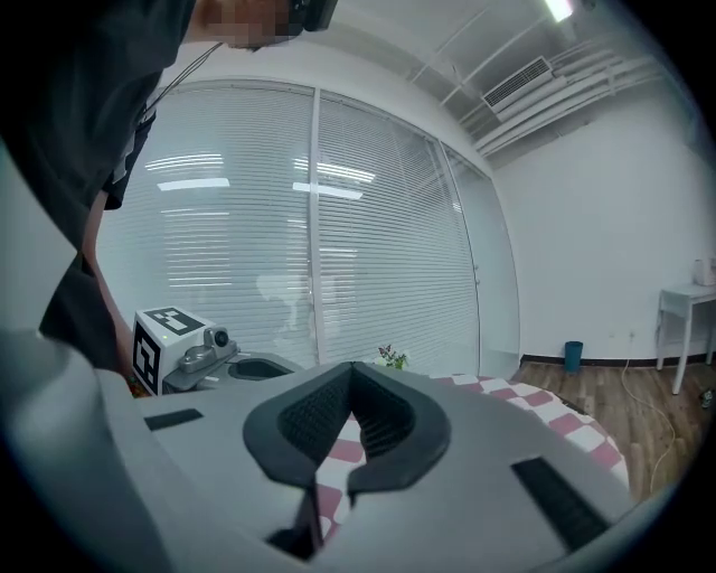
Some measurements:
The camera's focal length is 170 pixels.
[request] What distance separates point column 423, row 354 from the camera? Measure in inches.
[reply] Roughly 31.1 inches from the viewpoint.
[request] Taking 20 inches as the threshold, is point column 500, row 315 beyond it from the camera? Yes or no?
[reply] yes
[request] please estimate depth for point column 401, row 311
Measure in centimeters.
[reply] Estimated at 75.9 centimeters.
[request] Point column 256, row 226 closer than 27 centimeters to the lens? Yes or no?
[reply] no
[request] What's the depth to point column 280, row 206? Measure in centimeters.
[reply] Depth: 59.0 centimeters.
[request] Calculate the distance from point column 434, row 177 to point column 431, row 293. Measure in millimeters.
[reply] 855 millimeters
